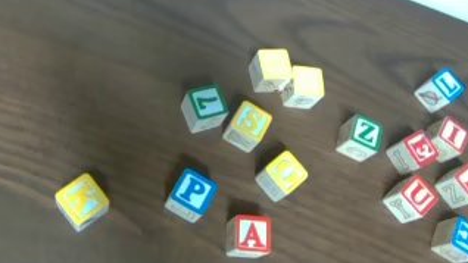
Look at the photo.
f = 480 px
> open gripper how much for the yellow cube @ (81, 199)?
0.032 meters
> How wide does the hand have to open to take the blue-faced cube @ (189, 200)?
0.032 meters
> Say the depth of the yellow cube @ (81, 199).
0.361 meters
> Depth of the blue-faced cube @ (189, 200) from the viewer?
0.382 meters
